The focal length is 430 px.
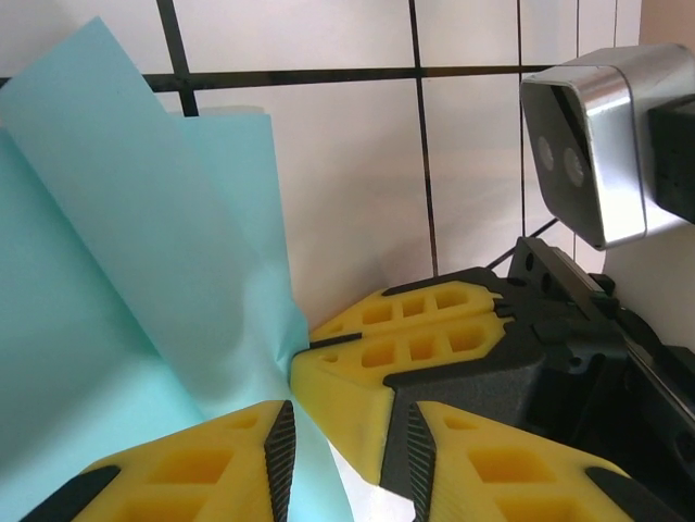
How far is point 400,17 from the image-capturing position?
0.517 ft

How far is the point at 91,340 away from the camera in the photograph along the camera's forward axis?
9.5 centimetres

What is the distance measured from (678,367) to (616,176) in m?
0.048

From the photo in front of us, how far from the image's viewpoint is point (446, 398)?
10.5 centimetres

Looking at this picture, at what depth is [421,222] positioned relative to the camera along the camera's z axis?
0.183 metres

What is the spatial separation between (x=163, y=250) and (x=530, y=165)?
232 mm

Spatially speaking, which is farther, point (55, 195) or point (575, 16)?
point (575, 16)

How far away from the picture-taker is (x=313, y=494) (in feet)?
0.497

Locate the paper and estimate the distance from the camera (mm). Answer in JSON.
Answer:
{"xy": [130, 303], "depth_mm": 97}

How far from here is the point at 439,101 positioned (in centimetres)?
18.2

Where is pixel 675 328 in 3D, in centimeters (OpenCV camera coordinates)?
(8.8, 1.7, 11.3)

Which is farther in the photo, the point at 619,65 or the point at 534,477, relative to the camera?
the point at 619,65

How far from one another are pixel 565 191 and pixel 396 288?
0.203 feet

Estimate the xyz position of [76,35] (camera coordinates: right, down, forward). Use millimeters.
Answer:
(-53, -45, 84)

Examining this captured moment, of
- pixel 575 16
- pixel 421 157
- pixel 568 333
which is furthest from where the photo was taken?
pixel 575 16

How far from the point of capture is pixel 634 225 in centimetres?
9.8

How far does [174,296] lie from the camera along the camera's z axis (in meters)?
0.102

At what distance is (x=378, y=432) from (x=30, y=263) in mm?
87
